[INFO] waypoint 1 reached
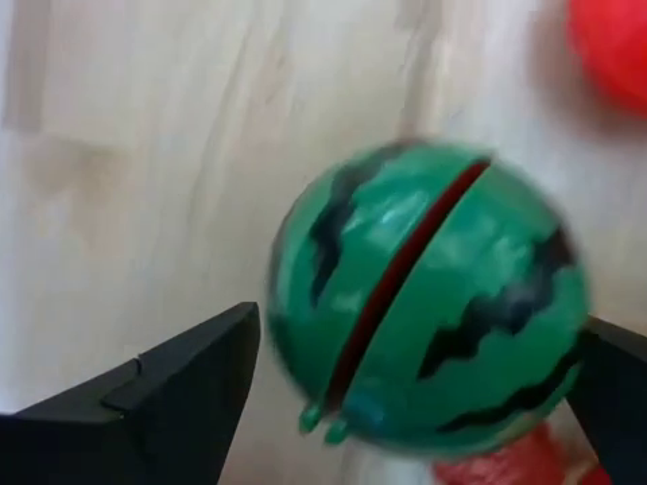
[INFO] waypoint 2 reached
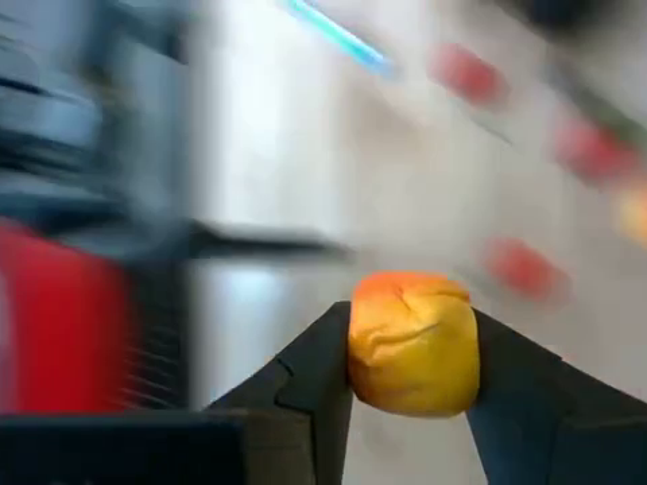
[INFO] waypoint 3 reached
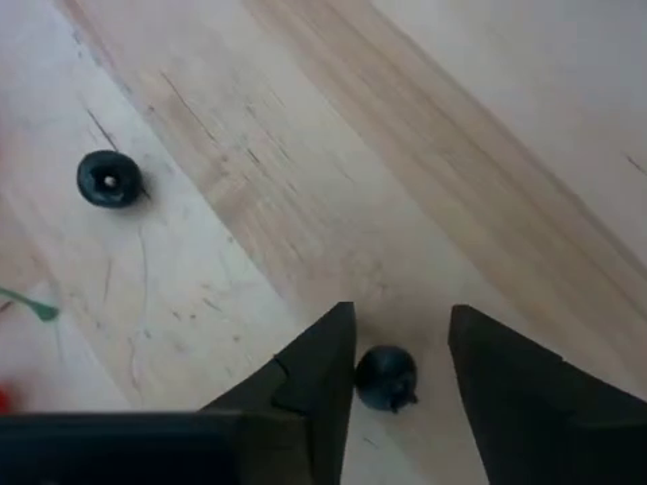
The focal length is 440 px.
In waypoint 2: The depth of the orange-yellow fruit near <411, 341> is 8.2 cm.
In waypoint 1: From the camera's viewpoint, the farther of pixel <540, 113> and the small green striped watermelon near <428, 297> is pixel <540, 113>.
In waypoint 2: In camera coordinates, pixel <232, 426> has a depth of 3.5 cm.
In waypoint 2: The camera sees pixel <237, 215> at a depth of 43.9 cm.
